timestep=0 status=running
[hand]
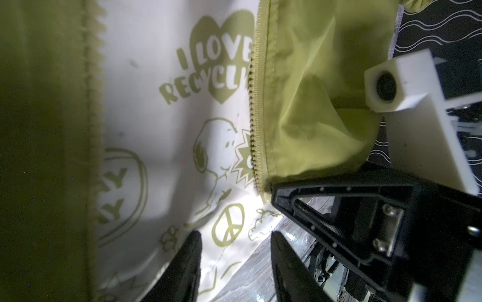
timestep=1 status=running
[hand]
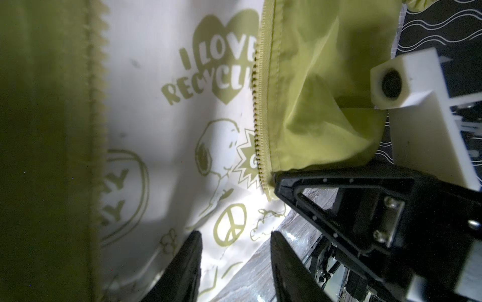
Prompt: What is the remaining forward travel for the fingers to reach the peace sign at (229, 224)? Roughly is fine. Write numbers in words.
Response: nineteen millimetres

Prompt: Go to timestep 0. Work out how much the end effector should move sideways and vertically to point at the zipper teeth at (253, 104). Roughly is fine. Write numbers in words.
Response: eleven millimetres right; sixty millimetres up

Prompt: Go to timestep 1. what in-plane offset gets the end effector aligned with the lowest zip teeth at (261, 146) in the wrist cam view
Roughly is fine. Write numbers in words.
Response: eighteen millimetres right; thirty-four millimetres up

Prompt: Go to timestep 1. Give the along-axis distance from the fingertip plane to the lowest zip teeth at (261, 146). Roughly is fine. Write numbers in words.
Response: forty millimetres

